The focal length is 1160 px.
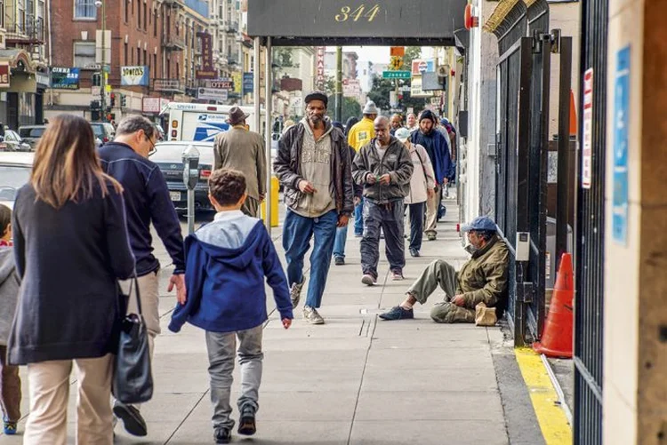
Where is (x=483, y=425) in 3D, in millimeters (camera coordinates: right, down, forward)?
(836, 1131, 6488)

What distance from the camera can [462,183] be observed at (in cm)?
1903

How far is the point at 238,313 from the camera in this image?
6.28 metres

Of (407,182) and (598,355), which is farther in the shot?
(407,182)

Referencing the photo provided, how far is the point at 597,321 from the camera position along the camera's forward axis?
4516mm

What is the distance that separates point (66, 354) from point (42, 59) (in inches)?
2369

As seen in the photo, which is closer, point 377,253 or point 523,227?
point 523,227

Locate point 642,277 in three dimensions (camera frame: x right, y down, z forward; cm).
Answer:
(85, 15, 321)

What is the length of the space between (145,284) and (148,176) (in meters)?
0.61

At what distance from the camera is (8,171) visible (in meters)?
11.9

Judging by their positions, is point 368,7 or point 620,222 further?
point 368,7

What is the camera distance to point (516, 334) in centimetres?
859

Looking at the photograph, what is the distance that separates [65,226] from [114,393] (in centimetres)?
81

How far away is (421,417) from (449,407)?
28 cm

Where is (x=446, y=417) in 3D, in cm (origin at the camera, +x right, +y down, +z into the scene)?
(65, 112, 670)

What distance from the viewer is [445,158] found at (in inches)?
697

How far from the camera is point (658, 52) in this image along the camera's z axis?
3.19 metres

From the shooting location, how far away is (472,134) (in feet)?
49.4

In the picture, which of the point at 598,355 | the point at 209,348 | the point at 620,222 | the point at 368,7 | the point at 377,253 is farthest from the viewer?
the point at 368,7

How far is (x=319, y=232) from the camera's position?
10320 mm

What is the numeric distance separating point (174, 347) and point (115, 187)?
4.11 m

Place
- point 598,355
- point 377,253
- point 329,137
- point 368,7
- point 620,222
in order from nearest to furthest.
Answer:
point 620,222 → point 598,355 → point 329,137 → point 377,253 → point 368,7

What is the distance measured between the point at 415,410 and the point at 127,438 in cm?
169
